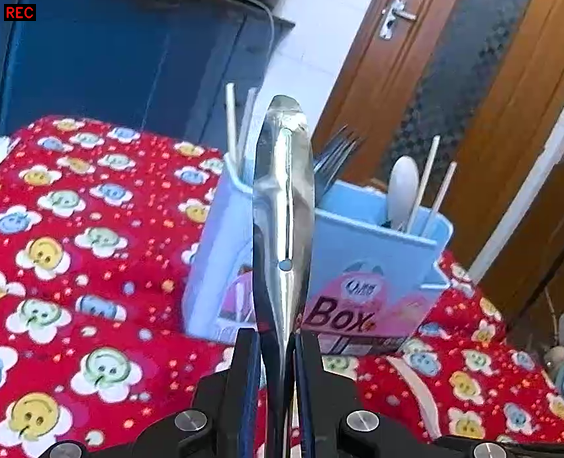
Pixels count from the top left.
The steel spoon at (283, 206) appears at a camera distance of 5.0 in.
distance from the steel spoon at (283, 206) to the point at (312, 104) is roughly 63.0 in
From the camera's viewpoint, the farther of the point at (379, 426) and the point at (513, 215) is the point at (513, 215).
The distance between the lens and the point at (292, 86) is 64.6 in.
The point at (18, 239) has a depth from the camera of 10.1 in.
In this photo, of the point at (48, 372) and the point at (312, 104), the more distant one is the point at (312, 104).
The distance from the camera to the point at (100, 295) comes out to 10.7 in.
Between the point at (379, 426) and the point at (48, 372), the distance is 7.5 in.
